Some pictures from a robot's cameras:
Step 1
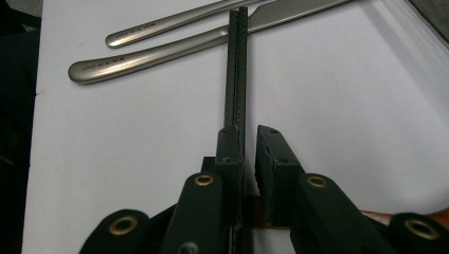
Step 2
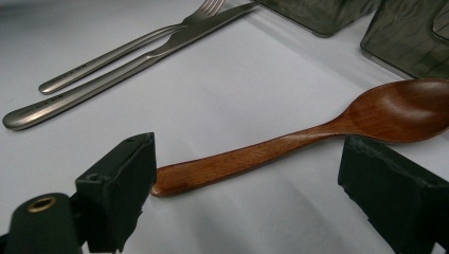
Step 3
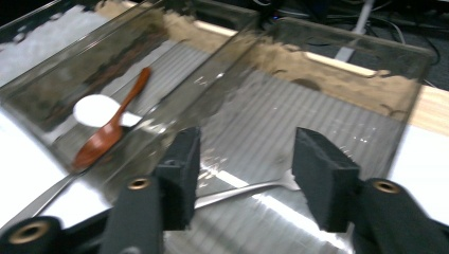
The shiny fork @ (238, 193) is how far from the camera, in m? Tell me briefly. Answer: The shiny fork @ (238, 193) sits about 0.225 metres away.
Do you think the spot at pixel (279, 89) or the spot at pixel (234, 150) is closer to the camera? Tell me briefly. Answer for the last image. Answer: The spot at pixel (234, 150) is closer to the camera.
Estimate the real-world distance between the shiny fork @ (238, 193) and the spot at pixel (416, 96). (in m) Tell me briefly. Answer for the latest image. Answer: Roughly 0.172 metres in a straight line.
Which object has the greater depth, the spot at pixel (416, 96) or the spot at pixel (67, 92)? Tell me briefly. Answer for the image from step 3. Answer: the spot at pixel (67, 92)
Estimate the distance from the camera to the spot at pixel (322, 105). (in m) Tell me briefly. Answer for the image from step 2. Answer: Depth: 0.152 metres.
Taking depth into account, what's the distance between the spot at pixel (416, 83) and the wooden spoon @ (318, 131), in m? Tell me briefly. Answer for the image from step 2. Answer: They're about 0.072 metres apart.
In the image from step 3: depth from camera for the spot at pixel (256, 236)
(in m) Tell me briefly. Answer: Depth: 0.201 metres.
